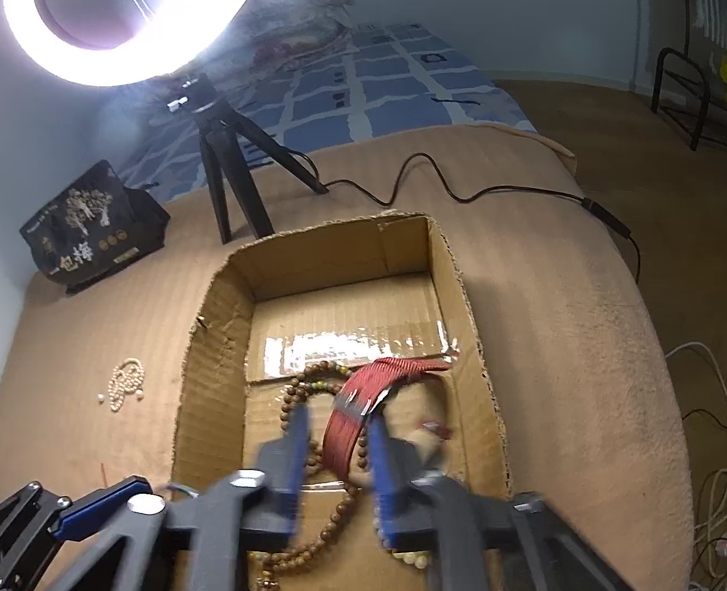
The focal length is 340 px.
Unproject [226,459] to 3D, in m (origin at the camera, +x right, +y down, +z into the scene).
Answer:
(-0.093, 0.111, 0.197)

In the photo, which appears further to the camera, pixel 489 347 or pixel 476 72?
pixel 476 72

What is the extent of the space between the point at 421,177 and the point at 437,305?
17.0 cm

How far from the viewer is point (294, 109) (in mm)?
605

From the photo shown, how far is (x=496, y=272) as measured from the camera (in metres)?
0.263

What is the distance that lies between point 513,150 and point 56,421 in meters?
0.668

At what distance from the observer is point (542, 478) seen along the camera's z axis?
6.55 inches

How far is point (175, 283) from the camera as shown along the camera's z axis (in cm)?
34.9

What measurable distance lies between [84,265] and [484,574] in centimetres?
55.5

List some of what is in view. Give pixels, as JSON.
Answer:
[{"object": "cream bead bracelet", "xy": [413, 558]}, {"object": "brown bead necklace", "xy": [333, 526]}, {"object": "red bracelet", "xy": [372, 395]}]

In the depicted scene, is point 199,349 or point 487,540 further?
point 199,349

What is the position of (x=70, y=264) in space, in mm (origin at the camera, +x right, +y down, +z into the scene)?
(-437, -59, 366)

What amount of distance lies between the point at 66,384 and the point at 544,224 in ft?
1.931

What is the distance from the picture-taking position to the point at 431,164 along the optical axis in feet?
1.185

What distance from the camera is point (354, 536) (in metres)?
0.165

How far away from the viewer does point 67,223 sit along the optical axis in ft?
1.102

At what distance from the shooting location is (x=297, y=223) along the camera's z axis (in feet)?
1.164

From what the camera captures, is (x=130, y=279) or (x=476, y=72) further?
(x=476, y=72)
